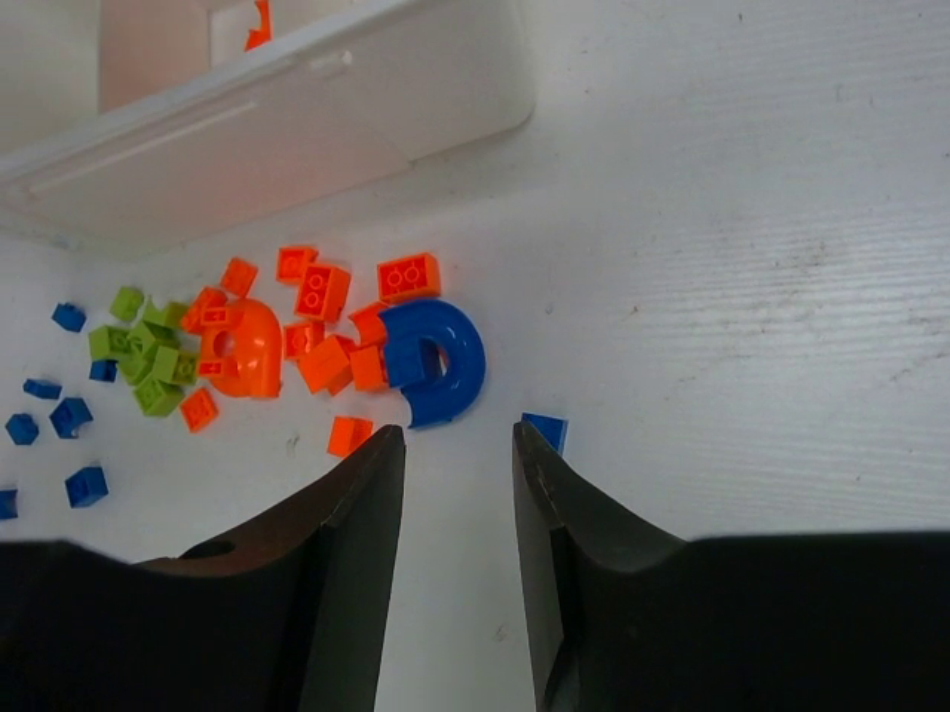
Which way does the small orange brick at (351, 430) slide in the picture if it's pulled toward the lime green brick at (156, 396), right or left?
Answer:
left
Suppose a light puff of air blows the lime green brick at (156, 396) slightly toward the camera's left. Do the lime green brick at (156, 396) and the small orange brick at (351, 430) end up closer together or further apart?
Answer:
further apart
